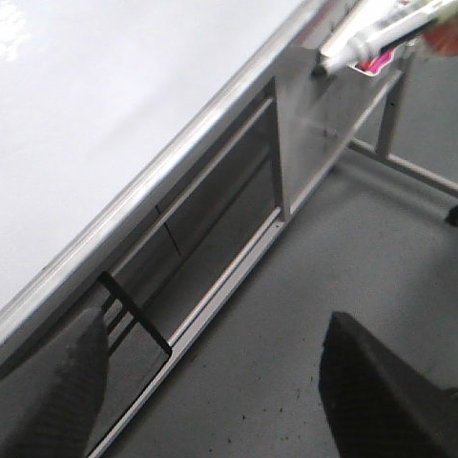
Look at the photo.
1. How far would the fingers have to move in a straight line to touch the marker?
about 165mm
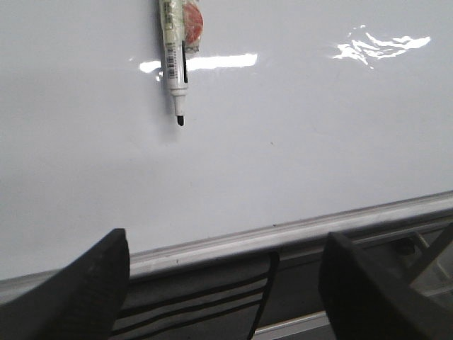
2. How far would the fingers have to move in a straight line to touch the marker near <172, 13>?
about 176mm
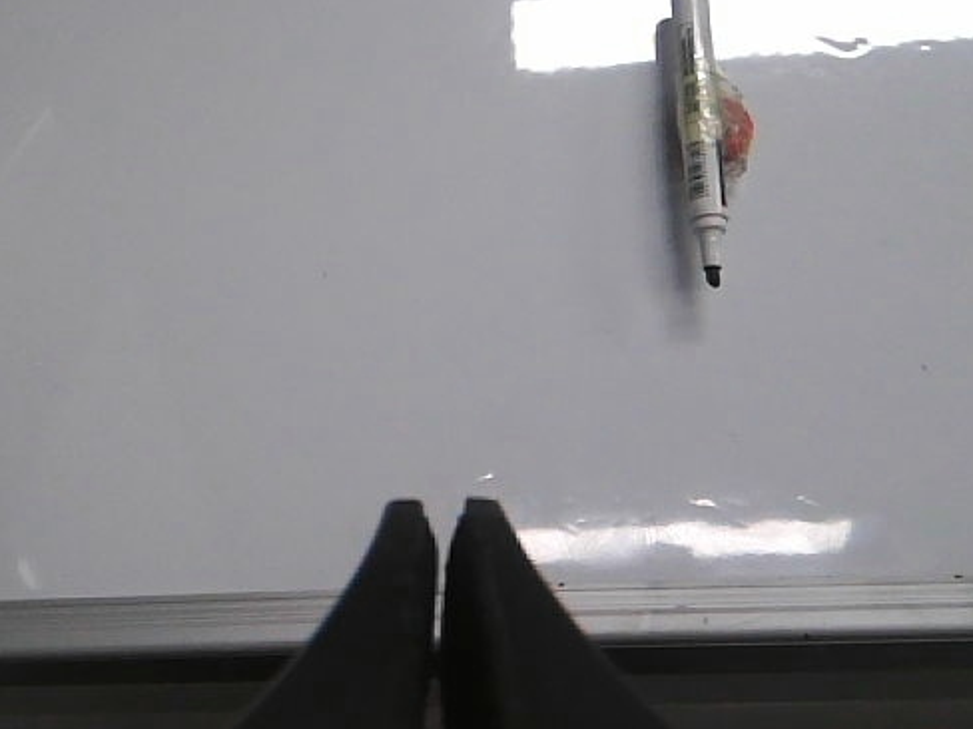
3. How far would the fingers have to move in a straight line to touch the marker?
about 293mm
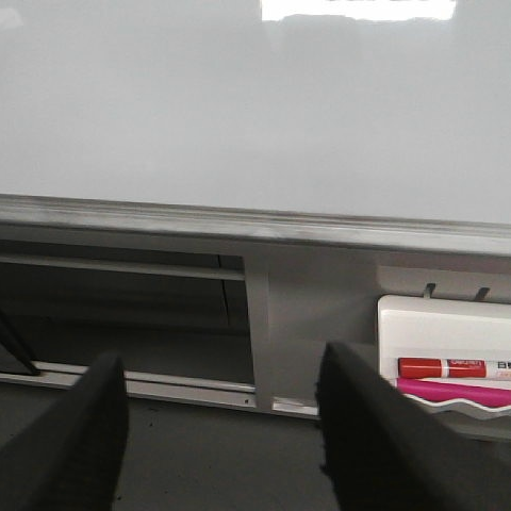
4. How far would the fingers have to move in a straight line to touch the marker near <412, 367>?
about 337mm
